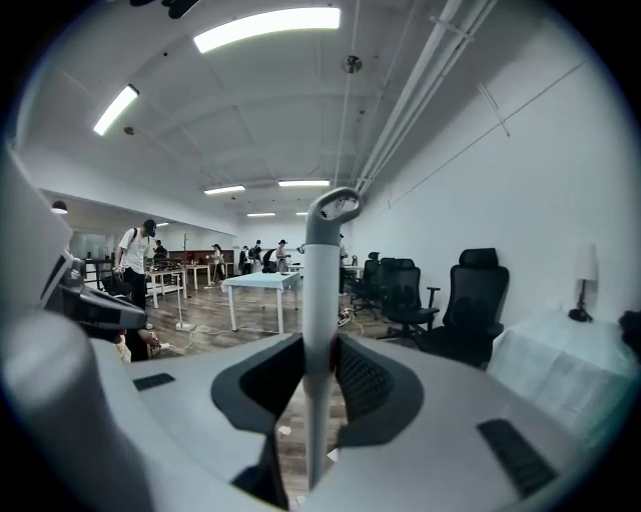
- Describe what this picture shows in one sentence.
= A fisheye view of a large white-walled room with tables, black office chairs and several people in the background, with pale robot or gripper parts in the foreground.
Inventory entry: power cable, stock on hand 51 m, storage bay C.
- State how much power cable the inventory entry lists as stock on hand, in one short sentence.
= The entry lists 51 m of power cable on hand.
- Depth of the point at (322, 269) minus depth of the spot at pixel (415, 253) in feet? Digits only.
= -6.6
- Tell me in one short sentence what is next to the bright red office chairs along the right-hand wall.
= The office chairs along the right-hand wall are black, not red, and a covered table with a small lamp-like object stands next to them.
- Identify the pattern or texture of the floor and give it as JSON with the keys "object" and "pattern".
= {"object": "floor", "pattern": "wood-look planks"}
